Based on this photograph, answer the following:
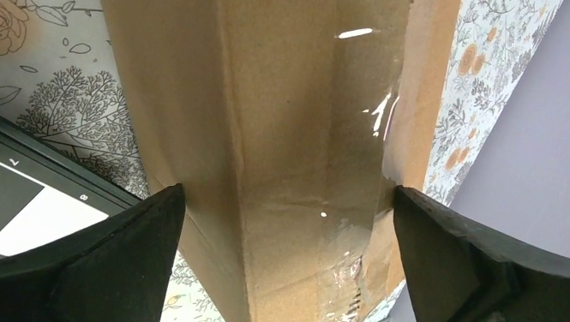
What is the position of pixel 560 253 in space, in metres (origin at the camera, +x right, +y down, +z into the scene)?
(0.444, 0.150, 0.578)

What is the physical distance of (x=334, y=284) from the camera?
145mm

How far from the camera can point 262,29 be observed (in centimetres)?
8.1

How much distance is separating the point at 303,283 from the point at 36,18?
0.496 feet

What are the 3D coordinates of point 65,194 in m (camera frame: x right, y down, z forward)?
(-0.102, 0.016, 0.175)

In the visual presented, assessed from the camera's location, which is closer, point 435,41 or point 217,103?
point 217,103

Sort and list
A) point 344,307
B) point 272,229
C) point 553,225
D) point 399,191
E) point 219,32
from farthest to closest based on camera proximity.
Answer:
point 553,225
point 344,307
point 399,191
point 272,229
point 219,32

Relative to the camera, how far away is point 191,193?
136 mm

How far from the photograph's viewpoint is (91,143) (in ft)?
0.631

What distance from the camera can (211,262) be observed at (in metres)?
0.143

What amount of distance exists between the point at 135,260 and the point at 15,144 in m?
0.096

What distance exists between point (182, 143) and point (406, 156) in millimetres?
84

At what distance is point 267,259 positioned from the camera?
11.6cm

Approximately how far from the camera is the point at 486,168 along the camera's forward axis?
0.658m

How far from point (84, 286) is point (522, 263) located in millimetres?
84

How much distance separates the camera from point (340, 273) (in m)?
0.144

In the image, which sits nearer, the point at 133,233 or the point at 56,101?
the point at 133,233

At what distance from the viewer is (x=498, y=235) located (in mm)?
92

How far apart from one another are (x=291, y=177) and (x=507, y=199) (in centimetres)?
65.9

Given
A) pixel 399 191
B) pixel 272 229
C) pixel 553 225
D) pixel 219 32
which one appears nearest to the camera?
pixel 219 32

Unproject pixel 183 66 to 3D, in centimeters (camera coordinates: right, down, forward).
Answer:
(-2.8, -2.6, 10.1)

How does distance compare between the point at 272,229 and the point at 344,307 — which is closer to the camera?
the point at 272,229

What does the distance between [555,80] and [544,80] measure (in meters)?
0.015
